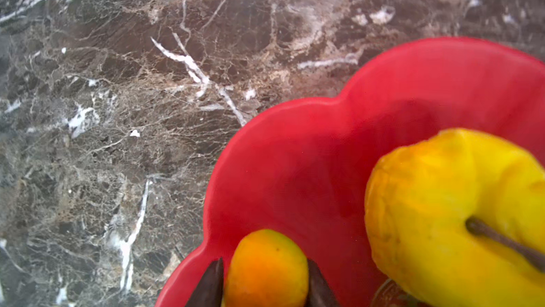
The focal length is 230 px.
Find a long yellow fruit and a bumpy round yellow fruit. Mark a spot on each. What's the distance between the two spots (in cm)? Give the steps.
Long yellow fruit: pixel (266, 289), depth ≈ 7.2 cm
Bumpy round yellow fruit: pixel (464, 175), depth ≈ 8.1 cm
Difference in the image plane ≈ 7.6 cm
Depth difference = 8.1 − 7.2 = 0.9 cm
Straight-line distance = √(difference in the image plane² + depth difference²) = √(7.6² + 0.9²) = 7.7 cm
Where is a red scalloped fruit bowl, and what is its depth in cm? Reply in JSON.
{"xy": [293, 167], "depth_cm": 12.9}
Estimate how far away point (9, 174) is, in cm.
21.4
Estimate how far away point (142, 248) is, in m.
0.165
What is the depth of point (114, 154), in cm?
19.2
